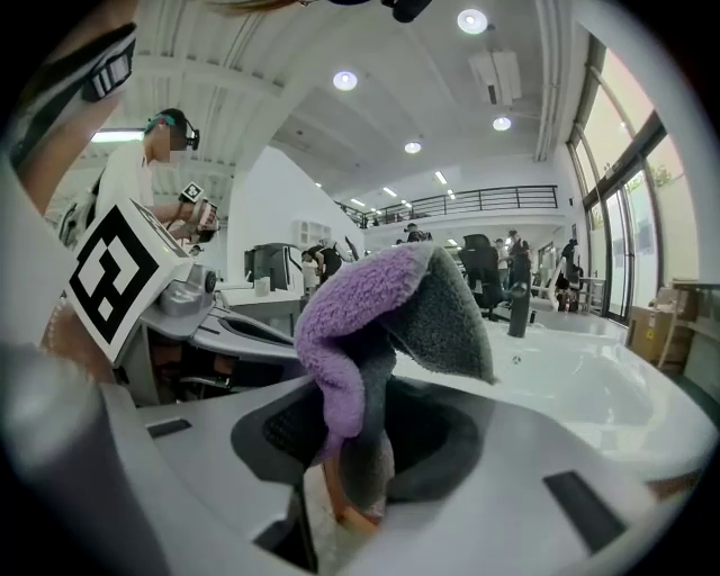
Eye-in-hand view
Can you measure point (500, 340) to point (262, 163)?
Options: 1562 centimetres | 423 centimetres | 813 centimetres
423 centimetres
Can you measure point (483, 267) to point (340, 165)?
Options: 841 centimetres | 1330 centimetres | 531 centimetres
531 centimetres
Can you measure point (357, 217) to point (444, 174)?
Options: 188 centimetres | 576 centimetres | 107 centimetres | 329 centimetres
329 centimetres
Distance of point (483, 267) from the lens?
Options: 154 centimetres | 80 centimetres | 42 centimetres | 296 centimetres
154 centimetres
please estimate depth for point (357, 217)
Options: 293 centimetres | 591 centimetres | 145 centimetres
591 centimetres
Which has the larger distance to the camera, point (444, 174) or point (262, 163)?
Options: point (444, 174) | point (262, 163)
point (444, 174)
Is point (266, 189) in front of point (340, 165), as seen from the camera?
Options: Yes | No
Yes
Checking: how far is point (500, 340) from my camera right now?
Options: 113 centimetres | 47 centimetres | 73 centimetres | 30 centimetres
30 centimetres
